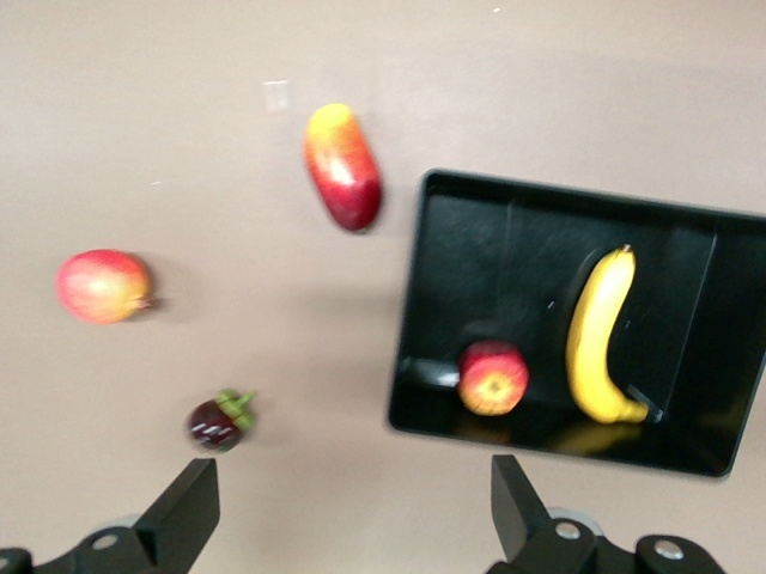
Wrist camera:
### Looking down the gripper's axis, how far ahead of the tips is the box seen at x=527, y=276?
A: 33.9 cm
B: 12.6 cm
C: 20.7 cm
A

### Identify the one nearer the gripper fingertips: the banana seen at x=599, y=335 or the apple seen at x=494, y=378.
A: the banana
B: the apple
B

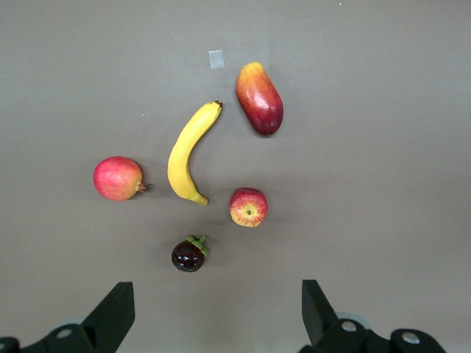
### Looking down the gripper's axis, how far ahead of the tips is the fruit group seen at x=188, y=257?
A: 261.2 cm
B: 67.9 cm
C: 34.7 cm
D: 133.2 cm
C

